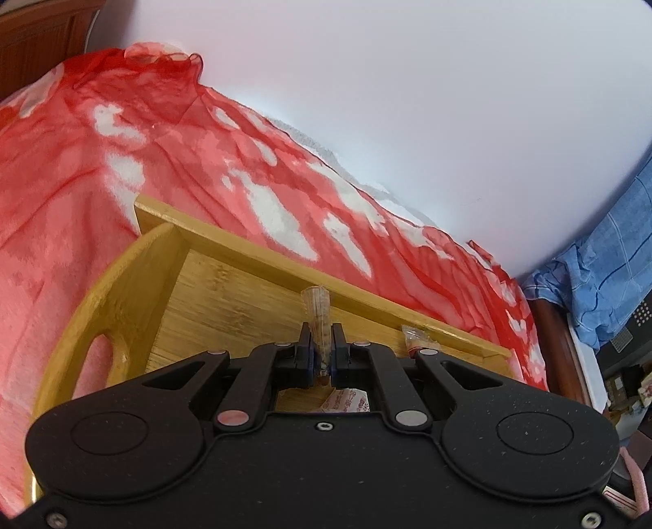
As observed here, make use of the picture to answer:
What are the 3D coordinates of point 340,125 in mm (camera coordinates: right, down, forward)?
(24, -192, 415)

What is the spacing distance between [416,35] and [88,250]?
1.386 ft

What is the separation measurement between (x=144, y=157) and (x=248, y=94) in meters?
0.247

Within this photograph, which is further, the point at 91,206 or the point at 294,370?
the point at 91,206

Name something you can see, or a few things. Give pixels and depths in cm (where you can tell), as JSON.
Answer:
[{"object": "white crinkled wrapper", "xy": [346, 405]}, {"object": "thin snack packet", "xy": [317, 313], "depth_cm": 12.6}]

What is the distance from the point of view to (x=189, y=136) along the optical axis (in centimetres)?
24.9

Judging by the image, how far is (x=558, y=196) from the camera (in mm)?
444

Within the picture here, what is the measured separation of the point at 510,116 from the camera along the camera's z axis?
1.198ft

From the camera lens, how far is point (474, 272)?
0.429m

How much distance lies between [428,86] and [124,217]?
1.306 ft

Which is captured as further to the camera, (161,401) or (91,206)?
(91,206)

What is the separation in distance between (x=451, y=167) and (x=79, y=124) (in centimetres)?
49.8

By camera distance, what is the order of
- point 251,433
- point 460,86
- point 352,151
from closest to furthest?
point 251,433, point 460,86, point 352,151

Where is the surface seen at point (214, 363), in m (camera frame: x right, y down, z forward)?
(-0.033, 0.033, 0.085)

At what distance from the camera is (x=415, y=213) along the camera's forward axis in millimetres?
456

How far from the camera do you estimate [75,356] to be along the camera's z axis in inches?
3.19

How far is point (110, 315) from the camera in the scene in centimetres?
10.4

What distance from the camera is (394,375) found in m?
0.080
